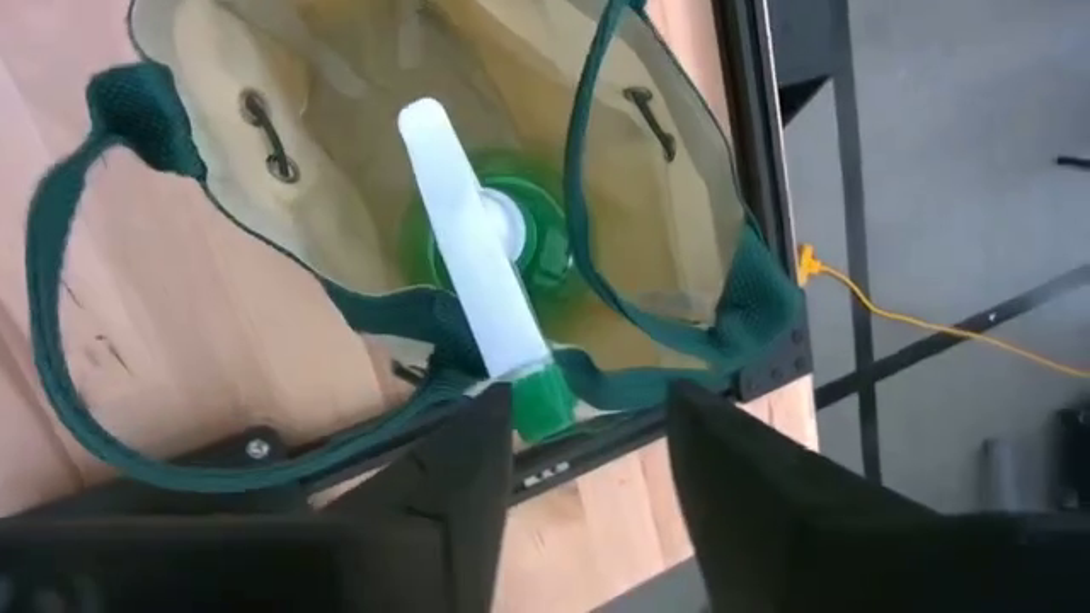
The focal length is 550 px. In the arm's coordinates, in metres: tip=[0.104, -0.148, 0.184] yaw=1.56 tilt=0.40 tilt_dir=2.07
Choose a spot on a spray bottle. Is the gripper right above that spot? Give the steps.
Spray bottle: pixel (486, 280)
Where the gripper would land: (562, 381)
Error right in the image ≈ -0.013 m
Error up in the image ≈ 0.021 m
Image right, in the arm's axes = (cos(yaw), sin(yaw)) = (cos(1.56), sin(1.56)) = (0.011, 1.000)
Image up, in the arm's axes = (-sin(yaw), cos(yaw)) = (-1.000, 0.011)
Move = error right * image right + error up * image up = -0.013 * (0.011, 1.000) + 0.021 * (-1.000, 0.011) = (-0.021, -0.013) m
New position = tip + move = (0.104, -0.148) + (-0.021, -0.013) = (0.083, -0.161) m
Distance to move = sqrt((-0.021)^2 + (-0.013)^2) = 0.025 m
Lined up (within 0.02 m)? 0.025 >= 0.02, so no
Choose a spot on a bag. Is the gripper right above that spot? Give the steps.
Bag: pixel (683, 307)
Where the gripper would land: (562, 381)
Error right in the image ≈ 0.067 m
Error up in the image ≈ 0.006 m
Image right, in the arm's axes = (cos(yaw), sin(yaw)) = (cos(1.56), sin(1.56)) = (0.011, 1.000)
Image up, in the arm's axes = (-sin(yaw), cos(yaw)) = (-1.000, 0.011)
Move = error right * image right + error up * image up = 0.067 * (0.011, 1.000) + 0.006 * (-1.000, 0.011) = (-0.005, 0.067) m
New position = tip + move = (0.104, -0.148) + (-0.005, 0.067) = (0.099, -0.081) m
Distance to move = sqrt((-0.005)^2 + 0.067^2) = 0.067 m
Lined up (within 0.02 m)? 0.067 >= 0.02, so no
